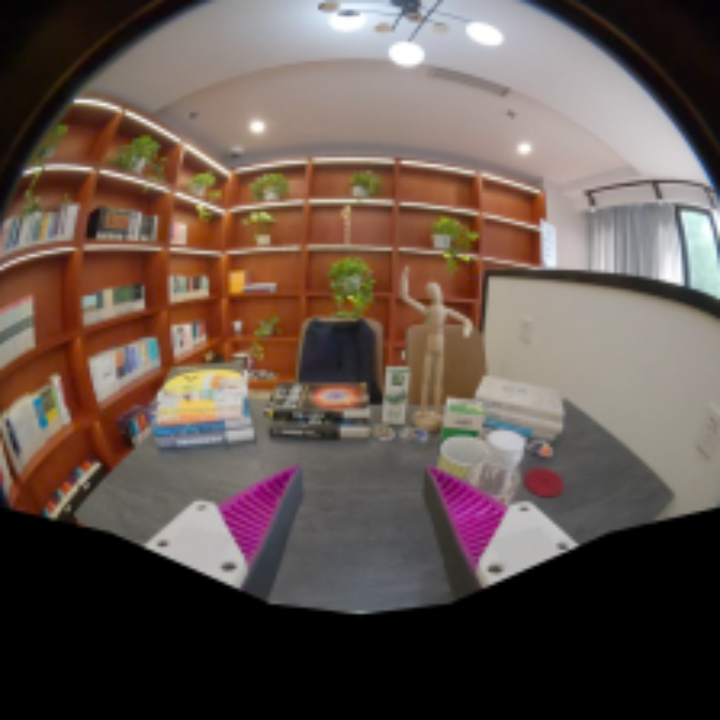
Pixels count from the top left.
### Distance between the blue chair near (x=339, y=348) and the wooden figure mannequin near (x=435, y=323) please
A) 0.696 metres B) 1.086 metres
A

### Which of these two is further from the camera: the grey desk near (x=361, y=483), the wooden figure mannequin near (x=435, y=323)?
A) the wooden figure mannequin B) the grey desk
A

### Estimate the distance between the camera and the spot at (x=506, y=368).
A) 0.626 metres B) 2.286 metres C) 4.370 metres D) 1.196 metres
D

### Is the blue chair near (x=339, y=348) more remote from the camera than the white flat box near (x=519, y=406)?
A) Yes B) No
A

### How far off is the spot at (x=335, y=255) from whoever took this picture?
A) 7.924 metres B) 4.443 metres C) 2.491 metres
C

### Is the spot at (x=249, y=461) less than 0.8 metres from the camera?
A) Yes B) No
A

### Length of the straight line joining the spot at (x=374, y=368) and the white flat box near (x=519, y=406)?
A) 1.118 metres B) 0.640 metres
B

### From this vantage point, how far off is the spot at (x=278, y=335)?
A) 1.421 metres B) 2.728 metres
B

